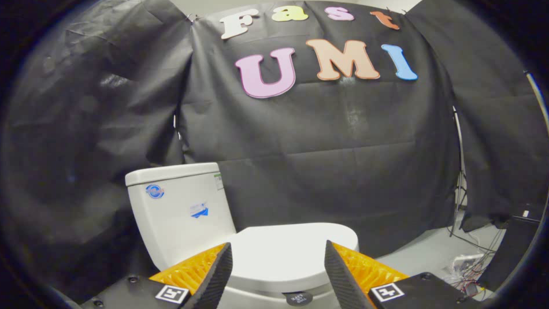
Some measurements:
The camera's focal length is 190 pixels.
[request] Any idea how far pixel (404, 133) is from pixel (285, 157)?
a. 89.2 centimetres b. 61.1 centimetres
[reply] b.
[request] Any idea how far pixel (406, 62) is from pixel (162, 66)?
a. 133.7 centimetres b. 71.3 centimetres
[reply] a.
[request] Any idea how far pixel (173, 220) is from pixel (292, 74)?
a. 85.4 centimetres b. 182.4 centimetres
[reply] a.
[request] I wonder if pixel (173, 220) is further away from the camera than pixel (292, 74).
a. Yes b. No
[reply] b.
